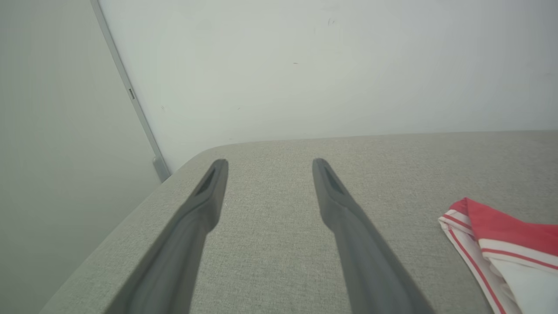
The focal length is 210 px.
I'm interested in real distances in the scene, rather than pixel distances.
The distance separating point column 456, row 242 and point column 107, row 90 is roughly 932mm.
Point column 456, row 242 lies at roughly 218mm from the camera.
The distance from the camera to point column 54, row 141 exceeds that to point column 415, row 169 by 208mm.
Point column 95, row 36 has a depth from the camera of 642mm.
As the crow flies, point column 415, row 169 to point column 54, row 141 is 840mm.
From where the picture was taken, point column 107, row 90 is about 690mm away.
Between point column 287, row 271 and point column 402, row 80, the lens is nearest to point column 287, row 271.
Point column 402, row 80 and point column 95, row 36 are 930mm apart.
